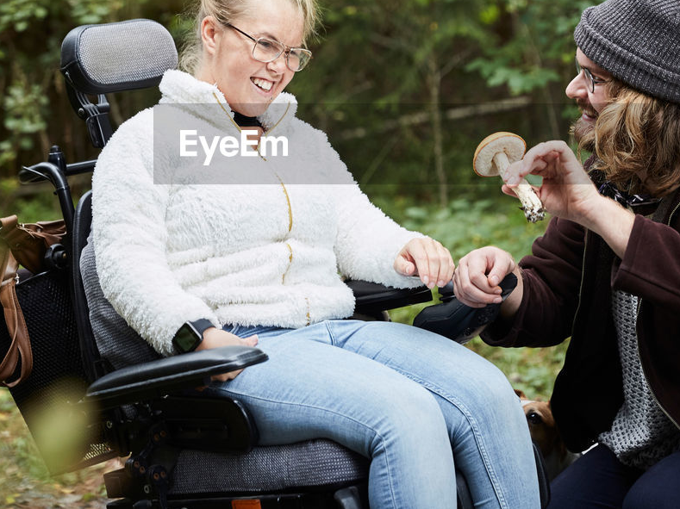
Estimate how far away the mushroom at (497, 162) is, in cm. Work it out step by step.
Endpoints: (504, 131), (531, 222)
Real size ≈ 19.7 cm
Size in pixels = √((531 - 504)² + (222 - 131)²) = 95 px
Focal length ≈ 940 px
Distance from the camera = focal length × real size / size in pixels = 940 × 19.7 / 95 = 194.9 cm
